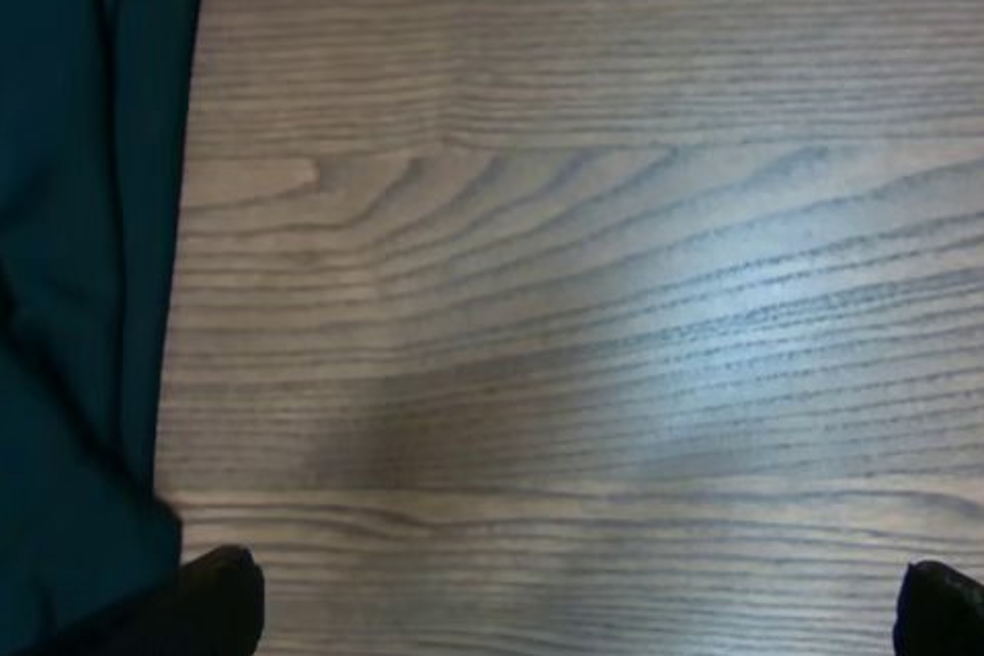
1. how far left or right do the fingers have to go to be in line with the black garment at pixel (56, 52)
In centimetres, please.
18.9 cm left, more or less.
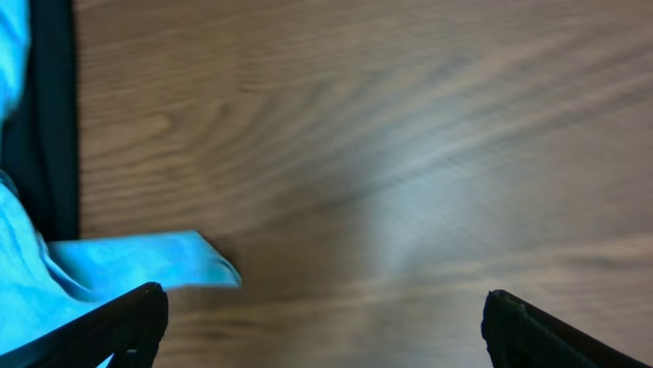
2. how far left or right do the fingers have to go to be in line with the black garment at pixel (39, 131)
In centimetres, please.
18.0 cm left, more or less.
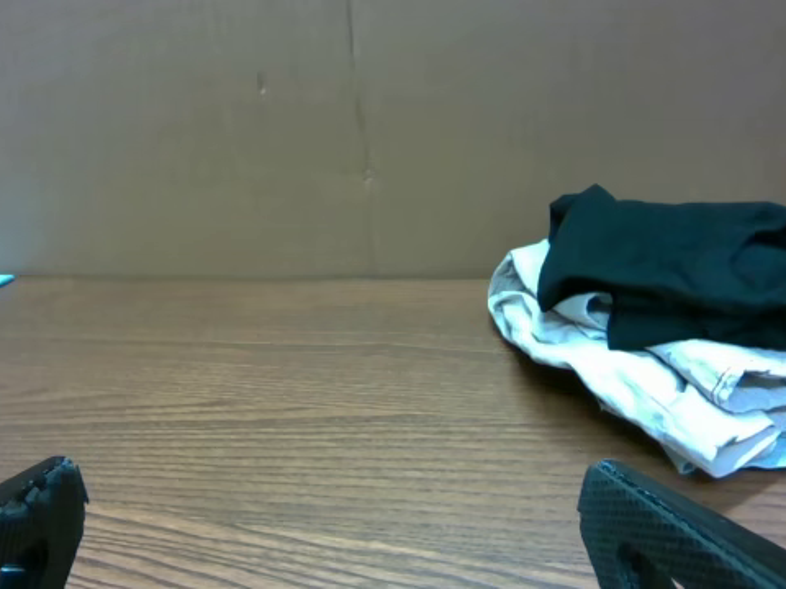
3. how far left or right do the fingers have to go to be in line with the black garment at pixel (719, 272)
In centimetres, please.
24.9 cm right, more or less.
